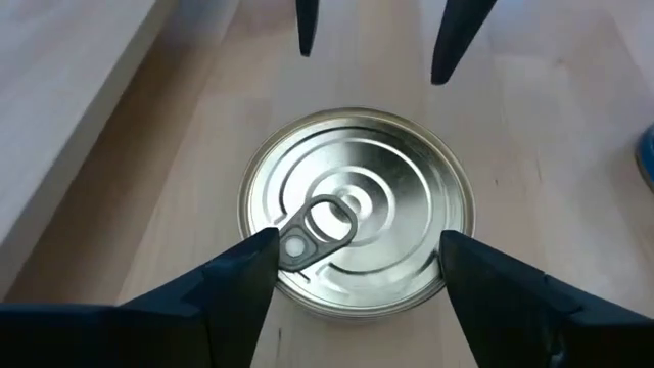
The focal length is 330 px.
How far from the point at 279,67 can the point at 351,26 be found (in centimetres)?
5.9

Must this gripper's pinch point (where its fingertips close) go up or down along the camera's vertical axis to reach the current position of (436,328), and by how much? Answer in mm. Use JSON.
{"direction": "down", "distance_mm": 37}

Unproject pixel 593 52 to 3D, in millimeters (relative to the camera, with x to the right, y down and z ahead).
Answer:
(165, -85, 205)

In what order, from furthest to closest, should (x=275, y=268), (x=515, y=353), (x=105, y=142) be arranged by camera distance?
1. (x=105, y=142)
2. (x=275, y=268)
3. (x=515, y=353)

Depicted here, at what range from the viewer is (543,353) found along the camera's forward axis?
0.062 m

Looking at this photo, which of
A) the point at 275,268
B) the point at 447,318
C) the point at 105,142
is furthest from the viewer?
the point at 105,142

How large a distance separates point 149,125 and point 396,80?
0.465ft

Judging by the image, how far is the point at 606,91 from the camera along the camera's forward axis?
0.190 metres

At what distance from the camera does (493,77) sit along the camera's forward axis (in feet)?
0.643

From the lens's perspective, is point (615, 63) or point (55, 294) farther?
point (615, 63)

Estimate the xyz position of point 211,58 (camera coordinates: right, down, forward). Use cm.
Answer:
(-7.4, -8.0, 20.4)

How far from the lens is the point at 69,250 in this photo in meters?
0.146

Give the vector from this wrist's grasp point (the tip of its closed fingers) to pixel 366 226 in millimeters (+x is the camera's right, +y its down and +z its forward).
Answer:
(3, -5, 13)

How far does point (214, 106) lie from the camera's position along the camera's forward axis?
186mm

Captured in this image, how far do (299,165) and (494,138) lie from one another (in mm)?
111

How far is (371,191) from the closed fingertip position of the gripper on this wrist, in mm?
25

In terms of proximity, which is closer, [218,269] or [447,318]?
[218,269]

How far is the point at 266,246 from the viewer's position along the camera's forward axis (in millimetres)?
89

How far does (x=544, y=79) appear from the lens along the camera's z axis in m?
0.195

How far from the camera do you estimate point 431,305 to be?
0.445 feet

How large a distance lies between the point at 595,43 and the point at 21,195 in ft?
1.004

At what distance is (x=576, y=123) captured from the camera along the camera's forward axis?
179 mm

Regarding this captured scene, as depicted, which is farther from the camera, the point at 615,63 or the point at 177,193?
the point at 615,63

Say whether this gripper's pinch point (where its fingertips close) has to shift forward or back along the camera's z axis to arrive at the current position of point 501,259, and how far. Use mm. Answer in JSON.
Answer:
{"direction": "back", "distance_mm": 28}

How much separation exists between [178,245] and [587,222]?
0.615 ft

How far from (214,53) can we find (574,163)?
8.41 inches

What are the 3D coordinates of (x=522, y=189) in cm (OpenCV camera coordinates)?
(9.4, 0.0, 16.0)
